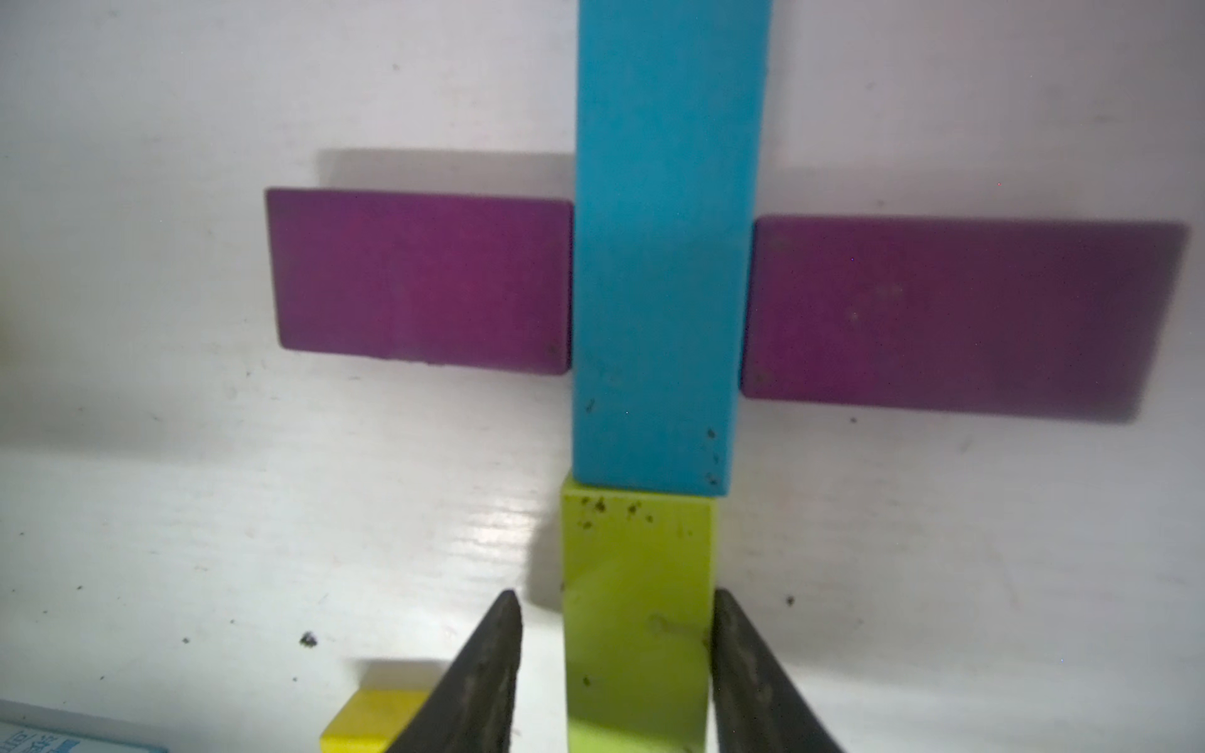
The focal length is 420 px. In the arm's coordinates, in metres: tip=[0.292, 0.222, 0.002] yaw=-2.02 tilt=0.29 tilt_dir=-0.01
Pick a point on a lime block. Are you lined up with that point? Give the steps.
Lime block: pixel (636, 587)
Going straight down, the gripper lands at: (607, 614)
Error right in the image ≈ 0.007 m
Error up in the image ≈ 0.019 m
Image right, in the arm's axes = (cos(yaw), sin(yaw)) = (cos(-2.02), sin(-2.02)) = (-0.434, -0.901)
Image up, in the arm's axes = (-sin(yaw), cos(yaw)) = (0.901, -0.434)
Move = error right * image right + error up * image up = 0.007 * (-0.434, -0.901) + 0.019 * (0.901, -0.434) = (0.014, -0.015) m
New position = tip + move = (0.292, 0.222) + (0.014, -0.015) = (0.306, 0.207) m
Distance to move = sqrt(0.014^2 + (-0.015)^2) = 0.021 m
Lined up (within 0.02 m)? 0.021 >= 0.02, so no
